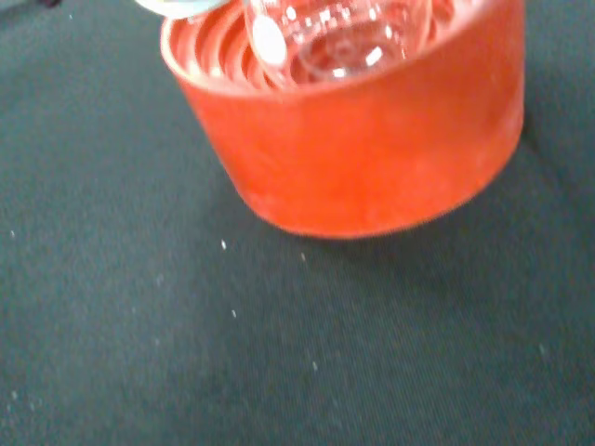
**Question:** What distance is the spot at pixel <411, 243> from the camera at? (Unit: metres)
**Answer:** approximately 0.145 metres

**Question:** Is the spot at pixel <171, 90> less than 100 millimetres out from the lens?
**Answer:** no

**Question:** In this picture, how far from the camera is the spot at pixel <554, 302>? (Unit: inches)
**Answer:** approximately 4.9 inches

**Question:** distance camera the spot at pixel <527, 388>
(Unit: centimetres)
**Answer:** approximately 11.3 centimetres

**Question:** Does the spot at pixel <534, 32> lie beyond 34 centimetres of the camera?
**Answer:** no

